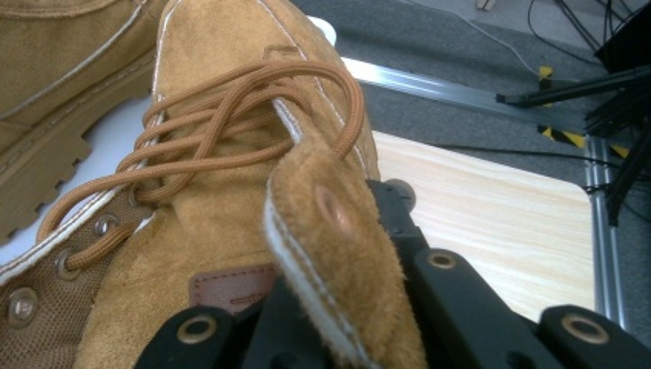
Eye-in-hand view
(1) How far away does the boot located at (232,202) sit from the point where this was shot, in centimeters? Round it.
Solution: 13 cm
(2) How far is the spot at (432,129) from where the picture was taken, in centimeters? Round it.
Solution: 124 cm
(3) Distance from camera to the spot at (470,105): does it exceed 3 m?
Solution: No
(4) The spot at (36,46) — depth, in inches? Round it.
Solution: 6 in
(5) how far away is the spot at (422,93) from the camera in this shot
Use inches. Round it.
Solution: 51 in
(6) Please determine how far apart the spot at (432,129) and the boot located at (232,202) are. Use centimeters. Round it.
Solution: 120 cm
